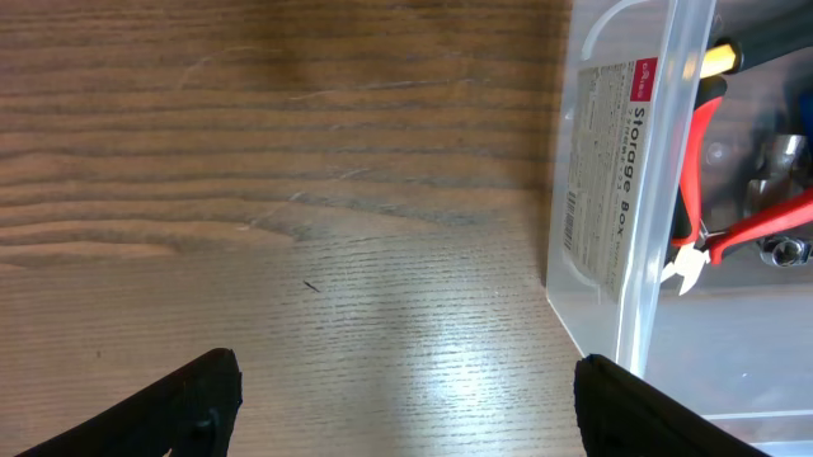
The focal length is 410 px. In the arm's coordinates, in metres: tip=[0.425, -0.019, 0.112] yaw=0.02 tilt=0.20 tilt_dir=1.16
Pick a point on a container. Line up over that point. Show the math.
Container: at (715, 343)
Spot straight below the gripper: (386, 231)
Offset right in the picture ≈ 0.199 m
Offset up in the picture ≈ -0.072 m
Picture right, in the arm's axes = (cos(yaw), sin(yaw)) = (cos(0.02), sin(0.02)) = (1.000, 0.020)
Picture up, in the arm's axes = (-sin(yaw), cos(yaw)) = (-0.020, 1.000)
Move = offset right × picture right + offset up × picture up = 0.199 × (1.000, 0.020) + (-0.072) × (-0.020, 1.000) = (0.200, -0.068) m
New position = tip + move = (0.425, -0.019) + (0.200, -0.068) = (0.625, -0.087) m
Length of the move = √(0.200² + (-0.068)²) = 0.211 m
Lined up before moving (within 0.02 m)? 0.211 ≥ 0.02, so no
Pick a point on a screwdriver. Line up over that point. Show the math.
Screwdriver: at (778, 37)
Spot straight below the gripper: (386, 231)
Offset right in the picture ≈ 0.170 m
Offset up in the picture ≈ 0.094 m
Picture right, in the arm's axes = (cos(yaw), sin(yaw)) = (cos(0.02), sin(0.02)) = (1.000, 0.020)
Picture up, in the arm's axes = (-sin(yaw), cos(yaw)) = (-0.020, 1.000)
Move = offset right × picture right + offset up × picture up = 0.170 × (1.000, 0.020) + 0.094 × (-0.020, 1.000) = (0.168, 0.097) m
New position = tip + move = (0.425, -0.019) + (0.168, 0.097) = (0.593, 0.078) m
Length of the move = √(0.168² + 0.097²) = 0.194 m
Lined up before moving (within 0.02 m)? 0.194 ≥ 0.02, so no
